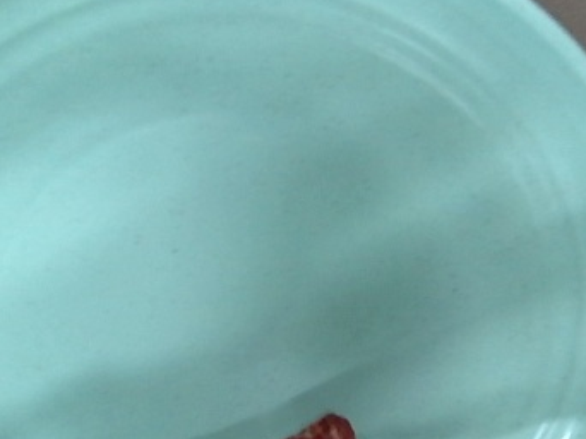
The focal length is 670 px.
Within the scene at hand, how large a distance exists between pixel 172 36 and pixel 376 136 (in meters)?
0.047

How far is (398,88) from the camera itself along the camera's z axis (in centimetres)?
14.0

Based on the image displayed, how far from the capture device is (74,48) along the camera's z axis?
135mm

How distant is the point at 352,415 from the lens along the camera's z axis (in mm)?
167

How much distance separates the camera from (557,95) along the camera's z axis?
0.424ft

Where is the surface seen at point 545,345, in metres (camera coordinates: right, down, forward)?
(0.061, 0.031, 0.156)

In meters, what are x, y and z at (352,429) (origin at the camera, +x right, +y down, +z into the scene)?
(0.014, 0.051, 0.157)

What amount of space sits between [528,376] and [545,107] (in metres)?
0.068

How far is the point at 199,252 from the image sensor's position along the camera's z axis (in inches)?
5.97

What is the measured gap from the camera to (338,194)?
0.490 feet

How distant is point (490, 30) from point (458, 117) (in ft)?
0.066

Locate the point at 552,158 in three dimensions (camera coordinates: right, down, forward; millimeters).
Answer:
(55, -13, 137)

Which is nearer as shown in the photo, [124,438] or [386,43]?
[386,43]

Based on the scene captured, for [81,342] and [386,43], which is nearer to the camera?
[386,43]

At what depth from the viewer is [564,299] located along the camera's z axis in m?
0.151

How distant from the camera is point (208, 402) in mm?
164

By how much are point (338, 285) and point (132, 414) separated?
0.060 metres

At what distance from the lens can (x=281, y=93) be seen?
0.142 meters

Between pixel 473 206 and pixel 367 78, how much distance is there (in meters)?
0.038

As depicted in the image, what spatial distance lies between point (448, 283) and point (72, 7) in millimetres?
99
